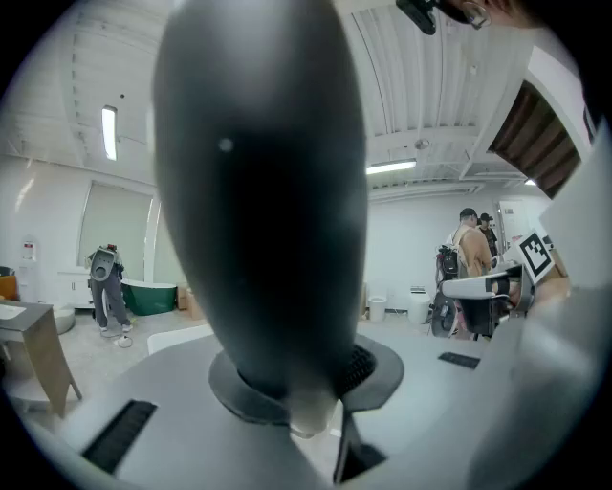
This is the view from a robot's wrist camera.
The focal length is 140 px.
Can you tell how far pixel [191, 298] is from the camera? No need to be exact. Say it as you would aloud.
Answer: Two hundred twelve centimetres.
I'd like to know the distance between pixel [385, 173] and pixel [382, 172]. No need to be exact. Say it as you would aloud.
Answer: Ten centimetres.
From the camera, how far is pixel [385, 173]? No need to be exact. Say it as you would aloud.
Answer: Two hundred forty-eight centimetres.
